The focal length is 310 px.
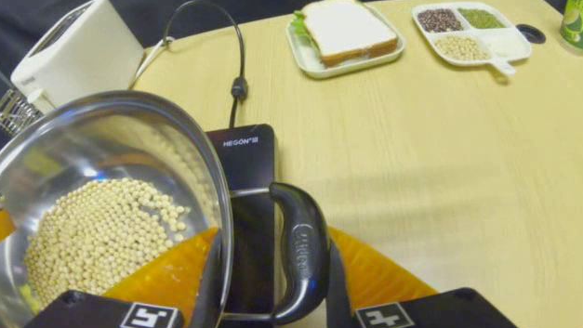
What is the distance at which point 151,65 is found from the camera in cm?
47.5

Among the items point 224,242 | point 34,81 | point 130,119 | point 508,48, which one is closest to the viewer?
point 224,242

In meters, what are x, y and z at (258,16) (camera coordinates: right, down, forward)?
(-0.067, -0.356, 0.562)

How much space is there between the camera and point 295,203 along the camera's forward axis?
0.133m

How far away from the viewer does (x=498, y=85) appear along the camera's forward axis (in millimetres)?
305

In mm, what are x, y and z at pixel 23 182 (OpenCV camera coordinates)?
(-239, 34, 190)

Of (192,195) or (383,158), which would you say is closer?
(192,195)

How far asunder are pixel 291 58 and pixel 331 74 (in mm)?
79

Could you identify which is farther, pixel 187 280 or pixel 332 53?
pixel 332 53

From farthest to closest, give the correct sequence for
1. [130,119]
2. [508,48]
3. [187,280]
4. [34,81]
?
[508,48] > [34,81] > [130,119] > [187,280]

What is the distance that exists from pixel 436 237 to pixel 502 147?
136 millimetres

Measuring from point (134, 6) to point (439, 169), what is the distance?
0.663 metres

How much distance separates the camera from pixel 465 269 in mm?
214

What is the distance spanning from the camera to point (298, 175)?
307mm

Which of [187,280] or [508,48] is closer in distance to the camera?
[187,280]

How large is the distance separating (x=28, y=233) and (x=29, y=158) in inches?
3.14

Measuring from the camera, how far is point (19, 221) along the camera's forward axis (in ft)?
0.602

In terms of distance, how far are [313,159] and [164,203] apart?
0.544 ft

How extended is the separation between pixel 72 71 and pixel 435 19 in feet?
1.766

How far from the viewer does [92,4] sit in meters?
0.337

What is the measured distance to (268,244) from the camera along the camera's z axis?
195 mm

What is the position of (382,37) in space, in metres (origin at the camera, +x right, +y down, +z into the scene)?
(0.122, -0.178, 0.339)

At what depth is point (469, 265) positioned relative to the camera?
0.705 ft
